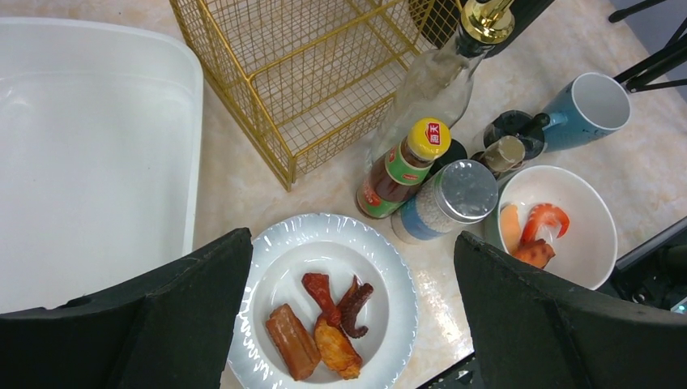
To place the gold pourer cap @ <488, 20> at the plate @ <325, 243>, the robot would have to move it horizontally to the left in the image.
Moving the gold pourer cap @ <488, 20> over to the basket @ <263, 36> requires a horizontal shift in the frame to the left.
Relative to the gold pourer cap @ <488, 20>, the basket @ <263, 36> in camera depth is farther.
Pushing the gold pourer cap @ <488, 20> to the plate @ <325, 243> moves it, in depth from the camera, farther
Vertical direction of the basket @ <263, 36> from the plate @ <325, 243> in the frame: up
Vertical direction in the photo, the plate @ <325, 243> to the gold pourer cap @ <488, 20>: up.
